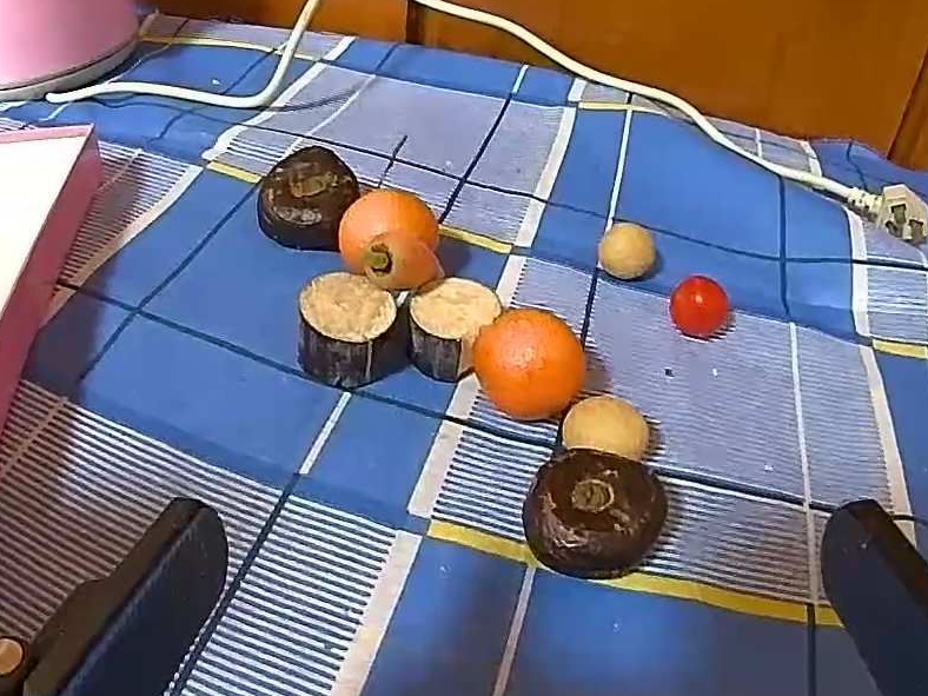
1. Does the dark round fruit at (594, 510) fail to be nearer the lens than the red cherry tomato at (698, 303)? Answer in JSON.
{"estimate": "no"}
2. Were the wrist camera rolled upside down about its lens axis, would the red cherry tomato at (698, 303) show up to the left or right of the orange at (528, 357)? Answer in JSON.
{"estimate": "left"}
3. Cutting away the image from the bottom up, is the red cherry tomato at (698, 303) gone before the dark round fruit at (594, 510)? Answer in JSON.
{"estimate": "no"}
4. Pulling the red cherry tomato at (698, 303) toward the side edge of the photo it's farthest from: left or right? Answer in JSON.
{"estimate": "left"}
